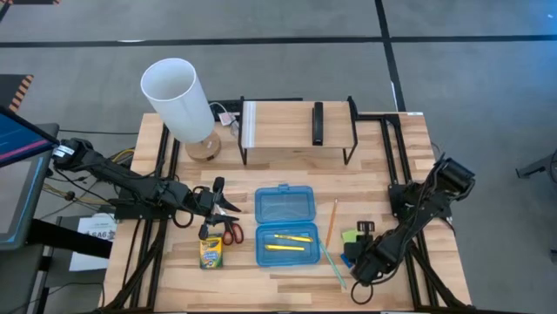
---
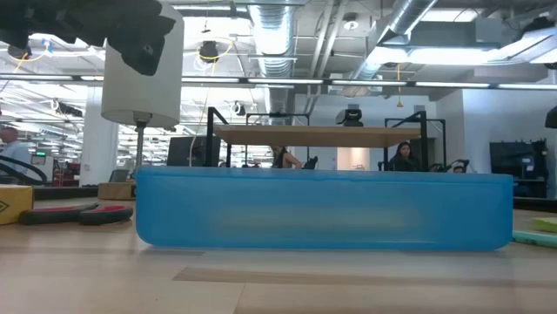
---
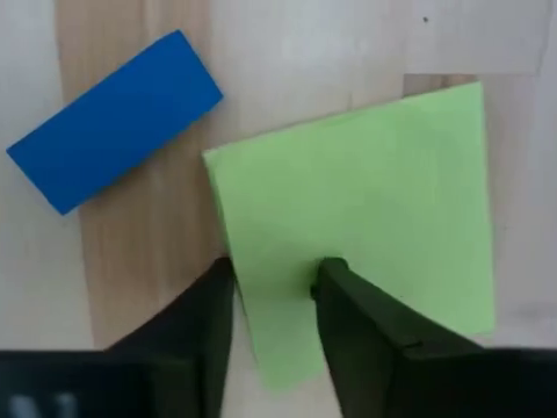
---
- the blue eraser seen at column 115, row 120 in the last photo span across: 1.8 cm
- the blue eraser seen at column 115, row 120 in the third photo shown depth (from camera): 7.9 cm
